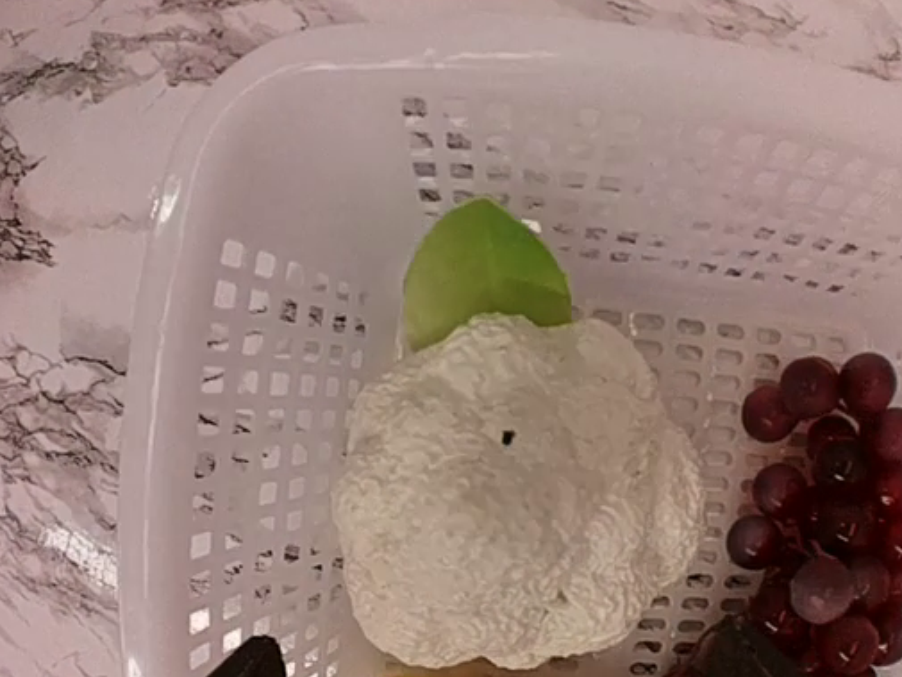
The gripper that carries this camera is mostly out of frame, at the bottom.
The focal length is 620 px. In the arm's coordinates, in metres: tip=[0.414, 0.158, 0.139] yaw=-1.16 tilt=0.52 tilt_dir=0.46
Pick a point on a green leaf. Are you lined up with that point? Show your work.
Green leaf: at (477, 263)
Spot straight below the gripper: (496, 582)
Gap right in the picture ≈ -0.003 m
Gap up in the picture ≈ 0.082 m
Picture right, in the arm's axes = (cos(yaw), sin(yaw)) = (cos(-1.16), sin(-1.16)) = (0.399, -0.917)
Picture up, in the arm's axes = (-sin(yaw), cos(yaw)) = (0.917, 0.399)
Move = gap right × picture right + gap up × picture up = -0.003 × (0.399, -0.917) + 0.082 × (0.917, 0.399) = (0.074, 0.035) m
New position = tip + move = (0.414, 0.158) + (0.074, 0.035) = (0.488, 0.193) m
Length of the move = √(0.074² + 0.035²) = 0.082 m
Lined up (within 0.02 m)? 0.082 ≥ 0.02, so no
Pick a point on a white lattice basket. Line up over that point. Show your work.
White lattice basket: at (756, 209)
Spot straight below the gripper: (496, 582)
Gap right in the picture ≈ 0.076 m
Gap up in the picture ≈ 0.097 m
Picture right, in the arm's axes = (cos(yaw), sin(yaw)) = (cos(-1.16), sin(-1.16)) = (0.399, -0.917)
Picture up, in the arm's axes = (-sin(yaw), cos(yaw)) = (0.917, 0.399)
Move = gap right × picture right + gap up × picture up = 0.076 × (0.399, -0.917) + 0.097 × (0.917, 0.399) = (0.119, -0.031) m
New position = tip + move = (0.414, 0.158) + (0.119, -0.031) = (0.533, 0.127) m
Length of the move = √(0.119² + (-0.031)²) = 0.123 m
Already lined up (within 0.02 m)? 0.123 ≥ 0.02, so no
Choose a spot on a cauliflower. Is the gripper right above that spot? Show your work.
Cauliflower: at (518, 492)
Spot straight below the gripper: (496, 582)
Gap right in the picture ≈ 0.006 m
Gap up in the picture ≈ 0.022 m
Picture right, in the arm's axes = (cos(yaw), sin(yaw)) = (cos(-1.16), sin(-1.16)) = (0.399, -0.917)
Picture up, in the arm's axes = (-sin(yaw), cos(yaw)) = (0.917, 0.399)
Move = gap right × picture right + gap up × picture up = 0.006 × (0.399, -0.917) + 0.022 × (0.917, 0.399) = (0.023, 0.003) m
New position = tip + move = (0.414, 0.158) + (0.023, 0.003) = (0.437, 0.161) m
Length of the move = √(0.023² + 0.003²) = 0.023 m
Lined up (within 0.02 m)? 0.023 ≥ 0.02, so no
